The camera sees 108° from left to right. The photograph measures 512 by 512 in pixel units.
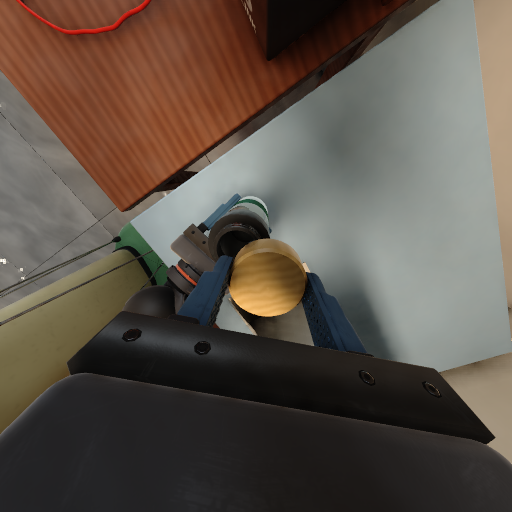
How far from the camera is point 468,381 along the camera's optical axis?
0.476 m

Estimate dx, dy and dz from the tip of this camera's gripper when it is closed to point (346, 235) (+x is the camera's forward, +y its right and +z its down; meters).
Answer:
(0.208, 0.166, -0.055)

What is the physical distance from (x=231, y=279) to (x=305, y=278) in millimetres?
53

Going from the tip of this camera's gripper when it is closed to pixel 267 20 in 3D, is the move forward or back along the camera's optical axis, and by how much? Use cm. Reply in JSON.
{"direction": "forward", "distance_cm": 4.3}

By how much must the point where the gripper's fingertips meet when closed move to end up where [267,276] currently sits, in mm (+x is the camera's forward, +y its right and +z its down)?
(-20, -1, -1)

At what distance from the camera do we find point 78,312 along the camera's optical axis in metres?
0.654

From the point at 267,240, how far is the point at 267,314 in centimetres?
5.7

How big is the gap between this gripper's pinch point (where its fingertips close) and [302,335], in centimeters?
23.9

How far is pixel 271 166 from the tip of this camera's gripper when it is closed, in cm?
23.7

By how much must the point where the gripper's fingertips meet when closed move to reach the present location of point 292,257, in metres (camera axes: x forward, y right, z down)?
(-0.025, 0.016, -0.014)

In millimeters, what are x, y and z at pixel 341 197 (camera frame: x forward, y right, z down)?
(333, 153, -104)

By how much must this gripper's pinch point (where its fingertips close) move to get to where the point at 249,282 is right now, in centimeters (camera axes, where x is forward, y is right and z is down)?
(-1.7, -1.4, 0.4)

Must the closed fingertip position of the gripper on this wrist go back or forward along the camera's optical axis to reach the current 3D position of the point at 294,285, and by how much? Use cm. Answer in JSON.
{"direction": "back", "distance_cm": 1.8}

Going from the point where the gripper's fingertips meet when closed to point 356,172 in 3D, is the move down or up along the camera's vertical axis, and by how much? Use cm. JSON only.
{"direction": "up", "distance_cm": 15.7}

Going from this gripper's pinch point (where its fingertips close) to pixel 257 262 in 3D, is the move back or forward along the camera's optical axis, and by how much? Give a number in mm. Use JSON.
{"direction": "back", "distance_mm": 24}

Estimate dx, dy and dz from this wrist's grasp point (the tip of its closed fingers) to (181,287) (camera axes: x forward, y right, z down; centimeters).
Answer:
(10.2, -11.0, 2.8)

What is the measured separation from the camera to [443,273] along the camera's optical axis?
0.382 metres

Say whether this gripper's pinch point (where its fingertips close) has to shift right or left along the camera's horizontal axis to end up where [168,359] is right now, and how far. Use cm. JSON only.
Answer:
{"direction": "left", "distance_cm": 3.2}

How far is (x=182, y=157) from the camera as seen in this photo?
31.9 cm

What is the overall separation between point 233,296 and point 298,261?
5.4cm
